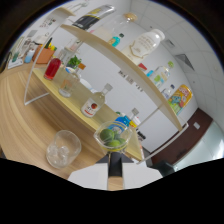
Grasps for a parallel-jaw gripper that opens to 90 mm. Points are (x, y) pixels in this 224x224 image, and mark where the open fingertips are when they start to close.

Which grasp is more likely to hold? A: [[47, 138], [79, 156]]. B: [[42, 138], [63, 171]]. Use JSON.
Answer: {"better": "A", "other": "slips"}

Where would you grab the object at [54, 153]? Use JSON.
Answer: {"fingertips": [[50, 134], [79, 158]]}

